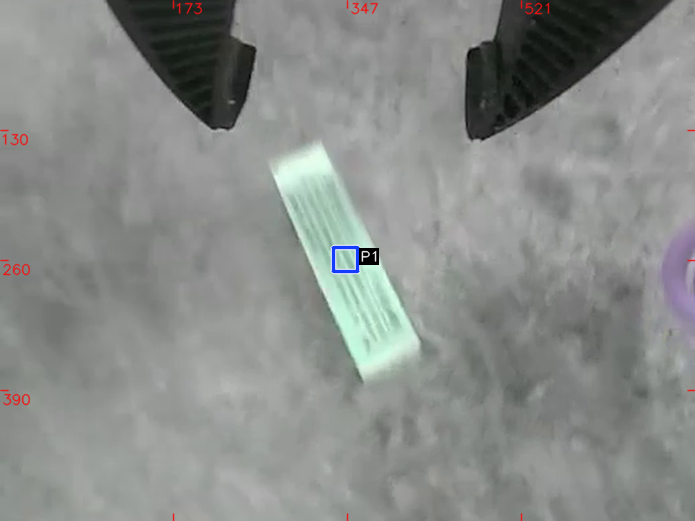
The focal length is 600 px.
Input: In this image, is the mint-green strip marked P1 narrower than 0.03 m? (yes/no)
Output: Yes.
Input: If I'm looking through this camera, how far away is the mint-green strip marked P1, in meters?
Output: The camera sees the mint-green strip marked P1 at a depth of 0.165 m.
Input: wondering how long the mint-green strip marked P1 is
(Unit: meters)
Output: The object referred to as the mint-green strip marked P1 is roughly 0.068 m long.
